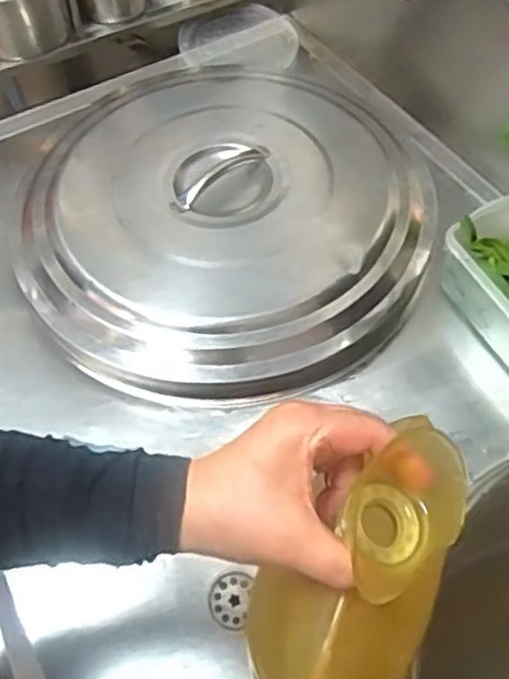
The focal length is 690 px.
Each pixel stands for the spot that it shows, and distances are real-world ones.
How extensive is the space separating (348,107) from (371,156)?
0.107 metres

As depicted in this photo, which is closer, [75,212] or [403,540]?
[403,540]

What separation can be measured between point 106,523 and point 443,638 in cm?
56.8

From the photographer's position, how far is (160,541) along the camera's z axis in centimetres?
38.5

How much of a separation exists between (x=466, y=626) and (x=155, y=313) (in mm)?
484

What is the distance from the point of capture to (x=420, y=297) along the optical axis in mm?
738

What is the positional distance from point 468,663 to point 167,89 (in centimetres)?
73.8

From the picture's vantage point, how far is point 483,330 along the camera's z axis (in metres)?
0.693

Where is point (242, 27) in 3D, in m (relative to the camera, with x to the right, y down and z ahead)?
(-0.019, -0.463, 0.958)

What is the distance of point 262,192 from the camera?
29.66 inches

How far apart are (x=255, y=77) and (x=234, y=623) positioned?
2.052ft

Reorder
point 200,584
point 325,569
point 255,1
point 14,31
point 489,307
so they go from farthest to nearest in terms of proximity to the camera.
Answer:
point 255,1, point 14,31, point 489,307, point 200,584, point 325,569

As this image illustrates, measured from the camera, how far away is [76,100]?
876 millimetres

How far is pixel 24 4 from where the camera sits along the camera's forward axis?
0.800 meters

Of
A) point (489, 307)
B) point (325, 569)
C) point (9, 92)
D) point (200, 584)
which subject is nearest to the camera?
point (325, 569)

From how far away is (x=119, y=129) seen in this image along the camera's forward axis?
0.809 metres

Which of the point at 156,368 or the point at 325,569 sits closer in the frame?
the point at 325,569

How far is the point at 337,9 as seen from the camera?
94.1 cm

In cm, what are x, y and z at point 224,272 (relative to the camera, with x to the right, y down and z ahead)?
(-2.9, -6.9, 68.1)

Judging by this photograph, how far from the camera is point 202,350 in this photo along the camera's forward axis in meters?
0.655

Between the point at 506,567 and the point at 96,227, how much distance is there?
587 mm

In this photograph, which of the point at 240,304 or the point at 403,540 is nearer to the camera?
the point at 403,540

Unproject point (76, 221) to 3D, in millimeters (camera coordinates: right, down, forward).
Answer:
(-189, -128, 730)
